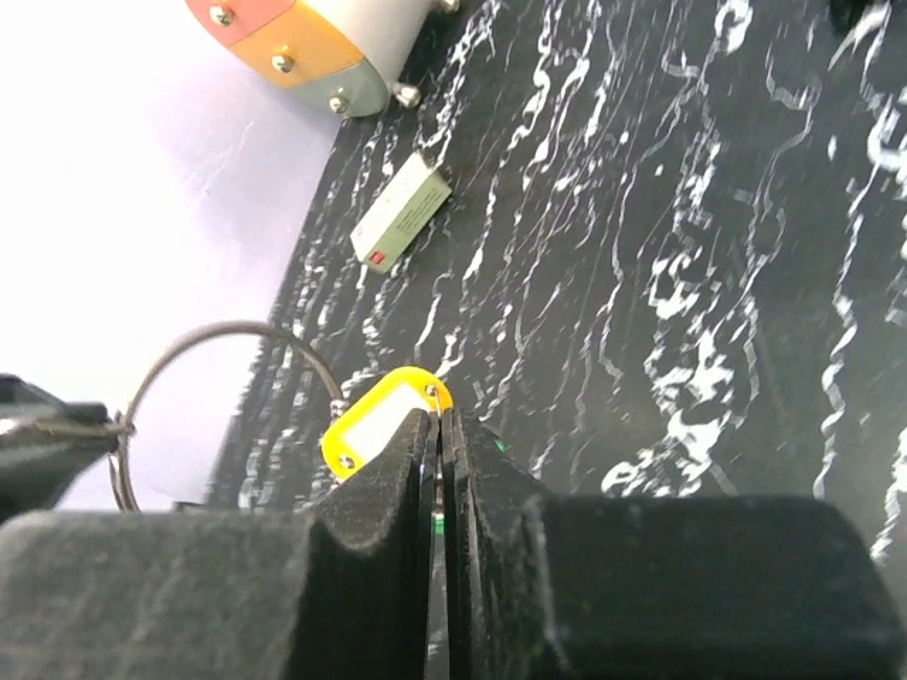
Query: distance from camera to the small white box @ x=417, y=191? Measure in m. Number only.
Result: 0.524
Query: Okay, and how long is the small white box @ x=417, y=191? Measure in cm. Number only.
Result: 11.5
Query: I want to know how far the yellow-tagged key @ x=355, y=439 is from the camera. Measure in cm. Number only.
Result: 15.8
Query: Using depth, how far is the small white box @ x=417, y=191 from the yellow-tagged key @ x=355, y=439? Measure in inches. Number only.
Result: 15.9
